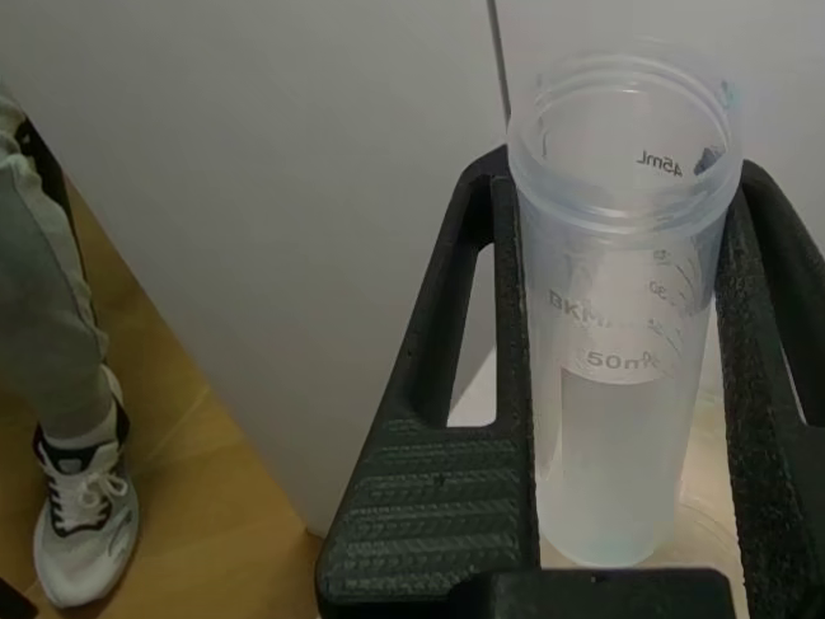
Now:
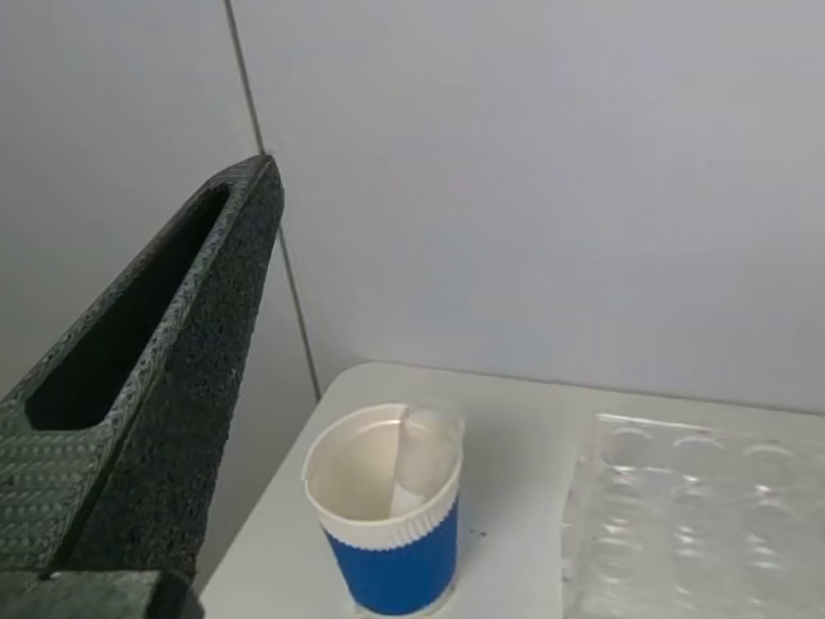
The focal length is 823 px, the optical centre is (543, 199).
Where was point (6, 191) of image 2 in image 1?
out of view
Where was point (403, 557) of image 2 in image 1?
out of view
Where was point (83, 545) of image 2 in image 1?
on the gripper
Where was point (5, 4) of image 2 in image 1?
out of view
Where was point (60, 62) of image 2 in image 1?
out of view
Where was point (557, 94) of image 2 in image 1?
out of view
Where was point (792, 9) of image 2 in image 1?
out of view
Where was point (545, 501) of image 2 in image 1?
out of view
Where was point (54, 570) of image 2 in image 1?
on the gripper
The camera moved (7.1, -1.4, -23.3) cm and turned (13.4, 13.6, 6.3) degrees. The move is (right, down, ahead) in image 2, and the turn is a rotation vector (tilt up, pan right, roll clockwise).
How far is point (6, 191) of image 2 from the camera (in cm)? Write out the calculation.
Match in image 1: out of view, so can't triangulate
Depth by eye: about 63.4 cm
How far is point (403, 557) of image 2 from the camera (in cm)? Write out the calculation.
Match in image 1: out of view, so can't triangulate
Depth by eye: about 40.1 cm
